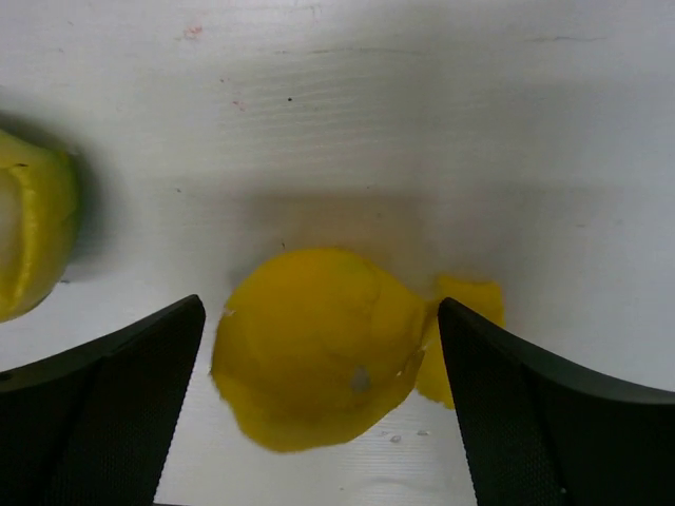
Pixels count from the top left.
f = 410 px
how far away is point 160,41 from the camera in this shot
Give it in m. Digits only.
0.112
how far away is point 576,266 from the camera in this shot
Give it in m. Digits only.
0.141
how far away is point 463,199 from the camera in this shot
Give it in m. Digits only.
0.131
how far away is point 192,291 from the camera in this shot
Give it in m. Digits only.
0.167
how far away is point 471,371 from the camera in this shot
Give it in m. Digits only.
0.112
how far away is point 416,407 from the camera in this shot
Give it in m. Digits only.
0.197
